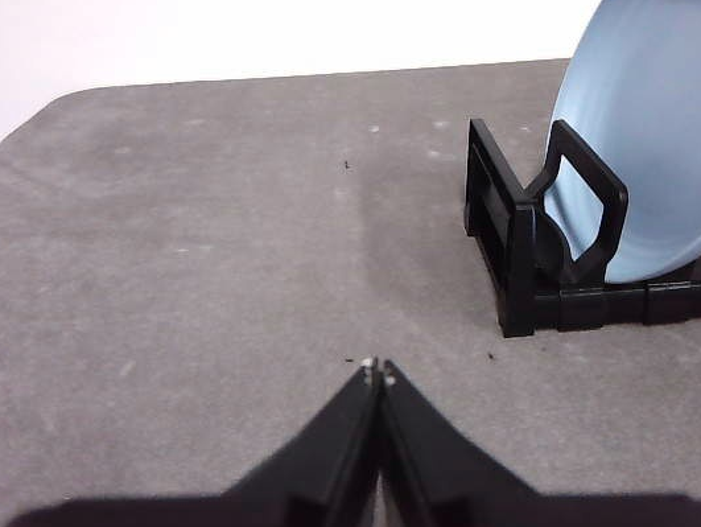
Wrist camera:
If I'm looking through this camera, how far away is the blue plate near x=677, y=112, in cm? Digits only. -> 31.9
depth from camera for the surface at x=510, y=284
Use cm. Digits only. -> 30.3
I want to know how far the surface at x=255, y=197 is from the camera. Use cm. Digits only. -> 47.3
